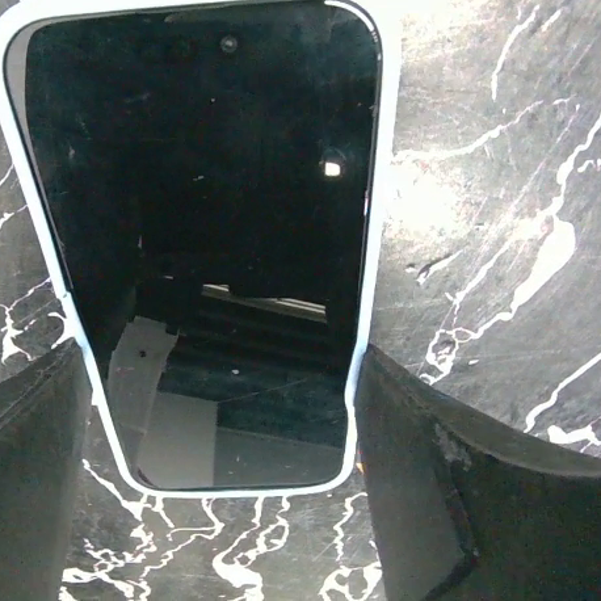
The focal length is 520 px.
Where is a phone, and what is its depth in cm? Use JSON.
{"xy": [197, 122], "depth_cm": 10.9}
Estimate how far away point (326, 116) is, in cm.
10.8
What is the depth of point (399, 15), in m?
0.097
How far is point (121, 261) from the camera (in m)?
0.129
